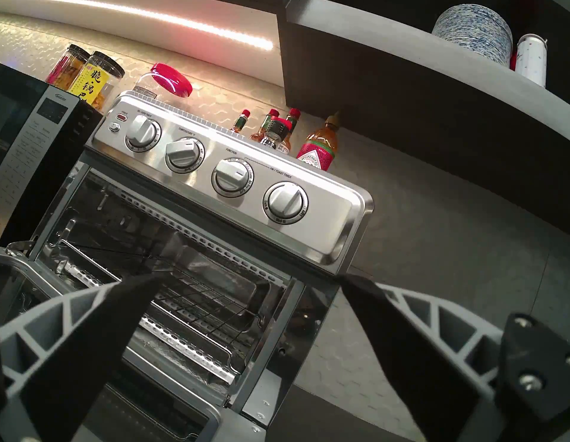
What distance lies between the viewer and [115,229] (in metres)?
0.373

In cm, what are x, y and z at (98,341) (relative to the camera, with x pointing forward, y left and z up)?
(7.4, 5.2, -3.5)

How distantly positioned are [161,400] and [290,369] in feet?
0.511

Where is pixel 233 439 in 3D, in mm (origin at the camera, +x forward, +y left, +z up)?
(242, 43, -198)

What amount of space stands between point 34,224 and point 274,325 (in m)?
0.377

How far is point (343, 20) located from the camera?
0.470 metres

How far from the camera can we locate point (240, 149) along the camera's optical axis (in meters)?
0.353

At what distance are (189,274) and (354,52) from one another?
0.456 meters

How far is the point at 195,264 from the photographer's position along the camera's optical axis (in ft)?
1.179

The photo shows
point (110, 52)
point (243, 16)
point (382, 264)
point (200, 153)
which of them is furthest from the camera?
point (110, 52)

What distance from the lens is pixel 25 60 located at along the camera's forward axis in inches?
36.38

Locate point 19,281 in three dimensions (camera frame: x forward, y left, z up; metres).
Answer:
(0.331, 0.366, -0.091)

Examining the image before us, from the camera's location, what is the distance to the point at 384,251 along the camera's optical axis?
0.697m

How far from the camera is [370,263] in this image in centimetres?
69.5

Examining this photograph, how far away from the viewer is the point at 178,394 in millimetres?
286

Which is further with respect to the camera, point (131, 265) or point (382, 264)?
point (382, 264)

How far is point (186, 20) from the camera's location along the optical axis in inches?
23.76

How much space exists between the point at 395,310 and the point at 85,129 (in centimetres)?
48.4

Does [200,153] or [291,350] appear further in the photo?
[200,153]

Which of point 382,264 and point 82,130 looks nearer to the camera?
point 82,130

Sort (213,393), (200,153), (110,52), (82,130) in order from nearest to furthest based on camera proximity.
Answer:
(213,393)
(200,153)
(82,130)
(110,52)

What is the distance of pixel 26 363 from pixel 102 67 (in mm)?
813

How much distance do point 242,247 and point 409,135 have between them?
50.4 cm
